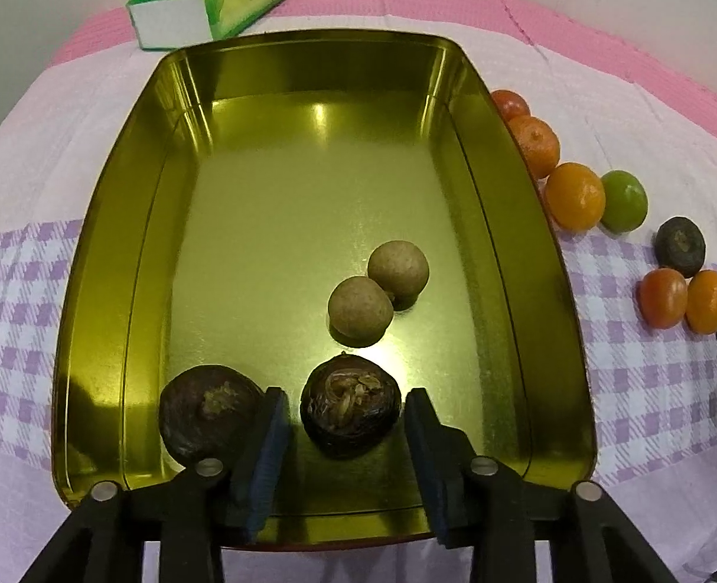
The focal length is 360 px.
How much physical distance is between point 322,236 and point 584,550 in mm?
153

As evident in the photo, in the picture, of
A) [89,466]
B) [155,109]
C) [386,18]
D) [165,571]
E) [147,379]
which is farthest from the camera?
[386,18]

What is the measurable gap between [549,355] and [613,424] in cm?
6.9

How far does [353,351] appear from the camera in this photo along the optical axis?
5.73 inches

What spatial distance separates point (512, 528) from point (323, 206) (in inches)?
6.02

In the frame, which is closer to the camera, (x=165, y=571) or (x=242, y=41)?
(x=165, y=571)

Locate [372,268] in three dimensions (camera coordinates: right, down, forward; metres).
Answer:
(0.005, -0.009, 0.143)

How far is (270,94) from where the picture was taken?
0.205 metres

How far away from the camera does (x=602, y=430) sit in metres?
0.136

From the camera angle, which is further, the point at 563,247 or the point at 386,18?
the point at 386,18

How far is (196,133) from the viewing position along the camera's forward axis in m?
0.190

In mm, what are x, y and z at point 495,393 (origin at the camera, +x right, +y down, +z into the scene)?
(58, 42, 142)

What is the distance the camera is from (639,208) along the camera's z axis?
0.163m

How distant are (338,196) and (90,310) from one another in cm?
12.4

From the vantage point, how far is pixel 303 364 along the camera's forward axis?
0.465 feet

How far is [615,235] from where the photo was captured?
184 mm

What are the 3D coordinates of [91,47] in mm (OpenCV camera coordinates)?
(-304, -289, 263)

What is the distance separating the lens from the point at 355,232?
0.549ft

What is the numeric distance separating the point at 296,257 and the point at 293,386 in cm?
5.7

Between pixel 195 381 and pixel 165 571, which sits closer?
pixel 165 571

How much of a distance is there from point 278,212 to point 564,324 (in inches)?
5.24

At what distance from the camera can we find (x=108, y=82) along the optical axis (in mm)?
223

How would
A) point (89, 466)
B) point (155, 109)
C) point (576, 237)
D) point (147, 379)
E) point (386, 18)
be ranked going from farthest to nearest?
1. point (386, 18)
2. point (576, 237)
3. point (155, 109)
4. point (147, 379)
5. point (89, 466)
